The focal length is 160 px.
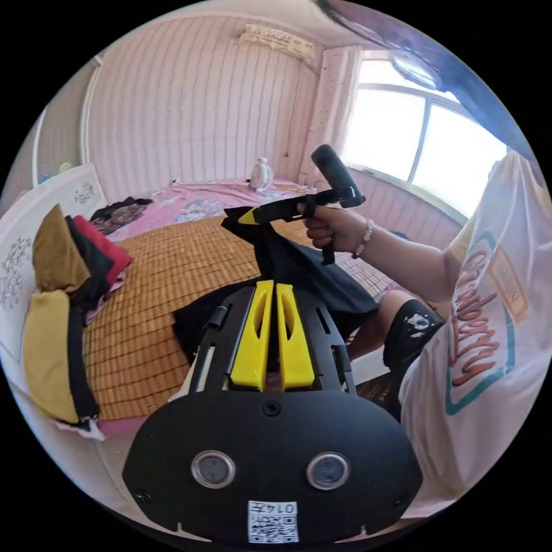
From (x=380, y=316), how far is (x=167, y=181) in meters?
2.21

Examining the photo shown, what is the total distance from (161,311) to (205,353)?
0.44 m

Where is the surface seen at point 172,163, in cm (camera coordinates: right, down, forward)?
(-115.4, -127.9, 125.2)

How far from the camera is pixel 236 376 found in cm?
6.0

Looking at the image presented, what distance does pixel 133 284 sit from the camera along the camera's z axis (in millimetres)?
433

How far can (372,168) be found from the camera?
1486 mm

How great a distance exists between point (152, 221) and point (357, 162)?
7.539 ft

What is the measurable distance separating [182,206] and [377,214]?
6.313 ft

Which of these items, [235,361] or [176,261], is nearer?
[235,361]

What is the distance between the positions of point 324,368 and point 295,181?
265.6cm

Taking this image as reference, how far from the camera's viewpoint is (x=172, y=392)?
0.815 feet

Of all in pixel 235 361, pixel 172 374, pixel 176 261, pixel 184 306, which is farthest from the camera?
pixel 176 261

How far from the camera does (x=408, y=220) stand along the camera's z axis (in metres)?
1.27

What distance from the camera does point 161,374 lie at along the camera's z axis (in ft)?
0.89

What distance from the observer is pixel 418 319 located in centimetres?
35.6

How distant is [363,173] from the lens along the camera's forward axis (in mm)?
1502

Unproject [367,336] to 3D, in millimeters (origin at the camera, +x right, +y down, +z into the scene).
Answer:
(392, 243, 617)

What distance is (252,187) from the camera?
4.412 ft

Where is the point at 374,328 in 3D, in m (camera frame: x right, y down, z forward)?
(0.399, 0.198, 0.584)

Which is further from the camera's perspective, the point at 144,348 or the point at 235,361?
the point at 144,348

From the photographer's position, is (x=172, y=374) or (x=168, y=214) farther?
(x=168, y=214)

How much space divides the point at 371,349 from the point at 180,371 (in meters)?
0.74

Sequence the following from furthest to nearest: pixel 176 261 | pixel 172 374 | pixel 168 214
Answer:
1. pixel 168 214
2. pixel 176 261
3. pixel 172 374
